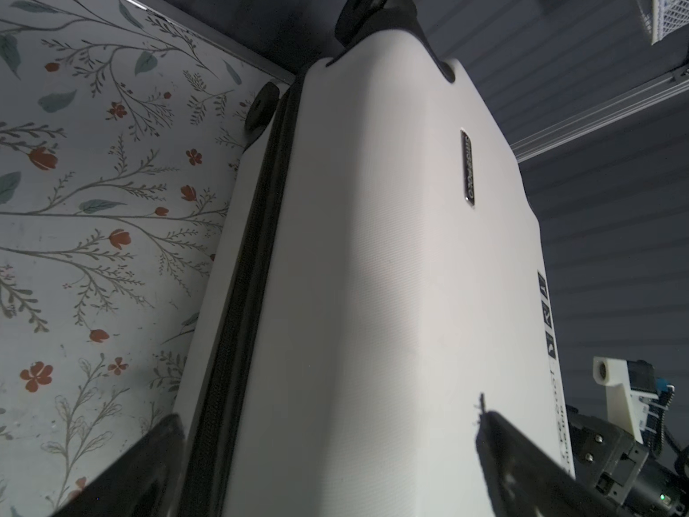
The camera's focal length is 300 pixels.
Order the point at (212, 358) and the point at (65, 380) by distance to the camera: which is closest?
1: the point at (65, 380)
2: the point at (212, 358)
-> 2: the point at (212, 358)
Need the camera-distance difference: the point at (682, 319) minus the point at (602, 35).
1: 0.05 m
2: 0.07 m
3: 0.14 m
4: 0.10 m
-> 4: 0.10 m
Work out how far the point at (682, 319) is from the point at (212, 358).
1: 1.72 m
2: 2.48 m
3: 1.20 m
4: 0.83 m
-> 4: 0.83 m
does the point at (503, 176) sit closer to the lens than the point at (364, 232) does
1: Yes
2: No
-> 2: No
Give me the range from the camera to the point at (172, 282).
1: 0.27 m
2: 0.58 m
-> 1: 0.27 m
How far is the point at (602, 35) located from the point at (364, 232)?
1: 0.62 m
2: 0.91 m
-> 1: 0.62 m
